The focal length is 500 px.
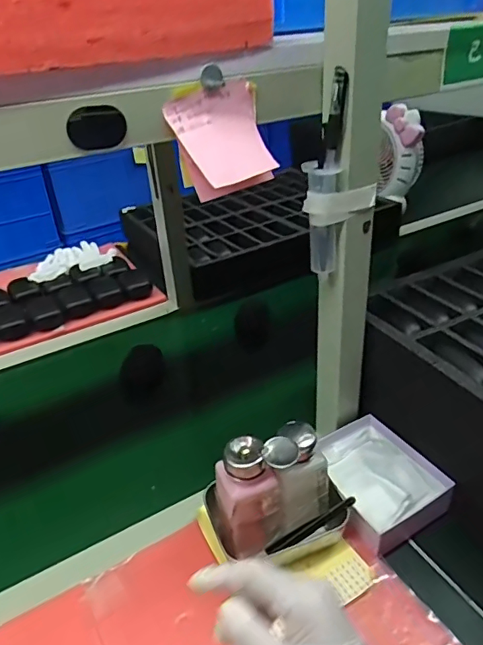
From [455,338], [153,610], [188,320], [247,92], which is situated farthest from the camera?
[188,320]

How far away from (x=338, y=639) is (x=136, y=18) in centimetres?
42.7

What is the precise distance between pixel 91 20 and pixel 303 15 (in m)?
0.235

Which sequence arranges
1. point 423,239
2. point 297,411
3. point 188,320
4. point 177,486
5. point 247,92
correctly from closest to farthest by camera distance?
point 247,92 < point 297,411 < point 177,486 < point 188,320 < point 423,239

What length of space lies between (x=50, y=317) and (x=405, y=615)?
0.733 m

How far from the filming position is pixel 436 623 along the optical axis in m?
0.452

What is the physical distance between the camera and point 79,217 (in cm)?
230.2

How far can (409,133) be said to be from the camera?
1.172 meters

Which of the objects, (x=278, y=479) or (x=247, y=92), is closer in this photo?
(x=247, y=92)

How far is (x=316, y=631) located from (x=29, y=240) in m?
2.288

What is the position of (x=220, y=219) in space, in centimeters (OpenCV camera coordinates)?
(-5.0, -24.3, 117.4)

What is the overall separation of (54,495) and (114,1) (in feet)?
2.361

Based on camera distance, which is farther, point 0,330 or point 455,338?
point 0,330

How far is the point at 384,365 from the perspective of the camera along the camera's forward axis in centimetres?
57.7

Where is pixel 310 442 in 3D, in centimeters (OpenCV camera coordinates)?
(6.7, 11.5, 48.2)

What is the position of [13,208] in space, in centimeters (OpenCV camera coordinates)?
(-99.5, -49.8, 218.3)

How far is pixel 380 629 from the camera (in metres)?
0.450

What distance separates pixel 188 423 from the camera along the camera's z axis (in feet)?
2.767

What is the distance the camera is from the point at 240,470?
0.455 metres

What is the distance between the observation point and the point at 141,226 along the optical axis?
1.186m

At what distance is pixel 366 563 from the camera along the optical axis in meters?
0.501

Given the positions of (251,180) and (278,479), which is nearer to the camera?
(251,180)

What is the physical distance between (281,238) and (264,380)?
332 millimetres
